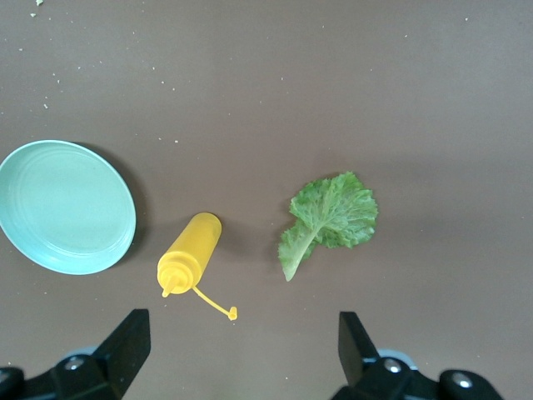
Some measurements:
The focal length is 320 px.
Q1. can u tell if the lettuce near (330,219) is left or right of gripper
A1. Right, judging by the image.

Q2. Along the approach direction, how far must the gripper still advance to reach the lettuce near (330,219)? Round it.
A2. 29 centimetres.

